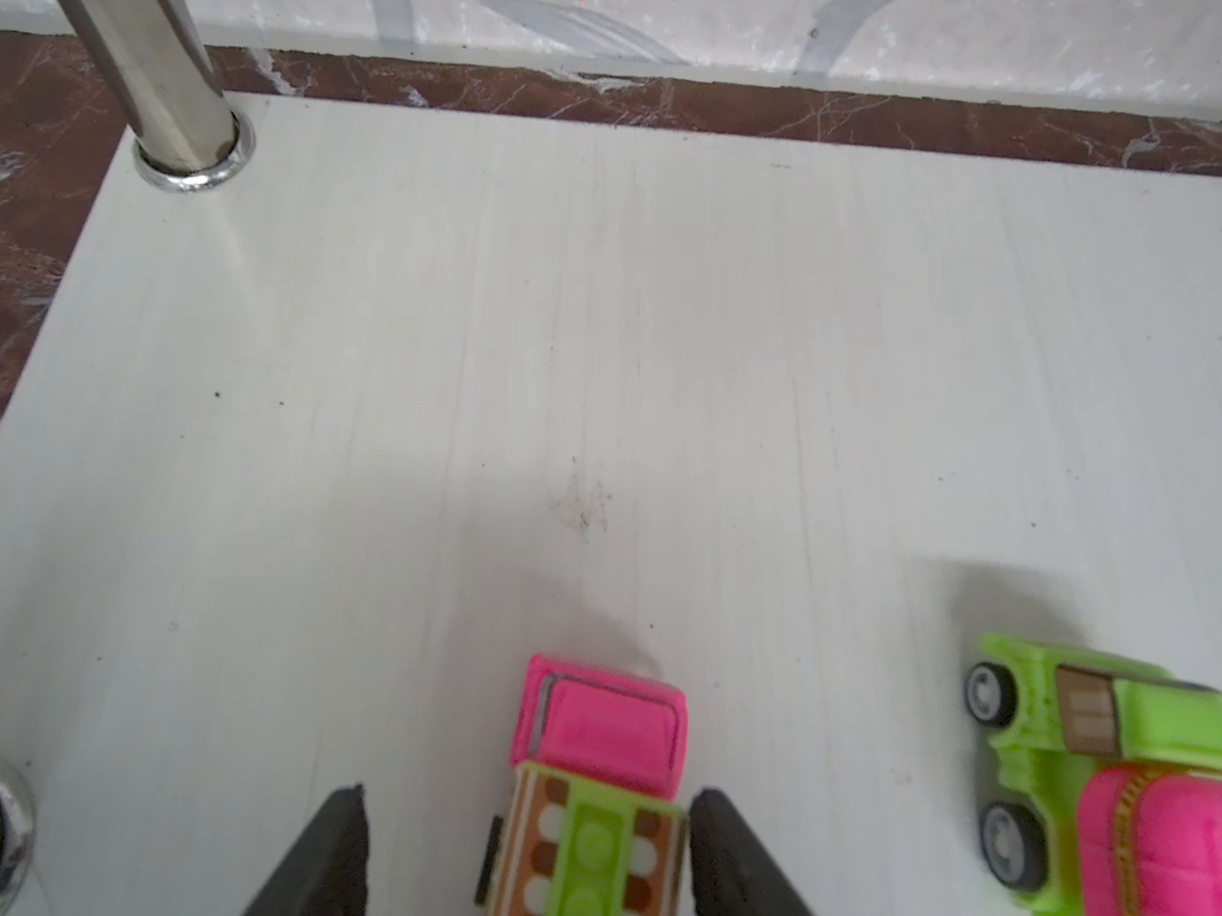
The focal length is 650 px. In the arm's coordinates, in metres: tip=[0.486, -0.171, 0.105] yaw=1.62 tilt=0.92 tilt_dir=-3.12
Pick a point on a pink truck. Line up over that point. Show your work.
Pink truck: at (583, 847)
Going straight down, the gripper lands at: (532, 836)
Gap right in the image ≈ 0.006 m
Gap up in the image ≈ -0.001 m
Image right, in the arm's axes = (cos(yaw), sin(yaw)) = (cos(1.62), sin(1.62)) = (-0.049, 0.999)
Image up, in the arm's axes = (-sin(yaw), cos(yaw)) = (-0.999, -0.049)
Move = gap right × image right + gap up × image up = 0.006 × (-0.049, 0.999) + (-0.001) × (-0.999, -0.049) = (0.001, 0.006) m
Goal = tip + move = (0.486, -0.171) + (0.001, 0.006) = (0.487, -0.165) m
Length of the move = √(0.001² + 0.006²) = 0.006 m
Lined up to begin with (within 0.02 m)? 0.006 < 0.02, so yes
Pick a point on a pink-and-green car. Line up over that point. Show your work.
Pink-and-green car: at (1118, 825)
Going straight down, the gripper lands at: (532, 836)
Gap right in the image ≈ 0.088 m
Gap up in the image ≈ 0.000 m
Image right, in the arm's axes = (cos(yaw), sin(yaw)) = (cos(1.62), sin(1.62)) = (-0.049, 0.999)
Image up, in the arm's axes = (-sin(yaw), cos(yaw)) = (-0.999, -0.049)
Move = gap right × image right + gap up × image up = 0.088 × (-0.049, 0.999) + 0.000 × (-0.999, -0.049) = (-0.004, 0.088) m
Goal = tip + move = (0.486, -0.171) + (-0.004, 0.088) = (0.482, -0.083) m
Length of the move = √((-0.004)² + 0.088²) = 0.088 m
Lined up to begin with (within 0.02 m)? 0.088 ≥ 0.02, so no
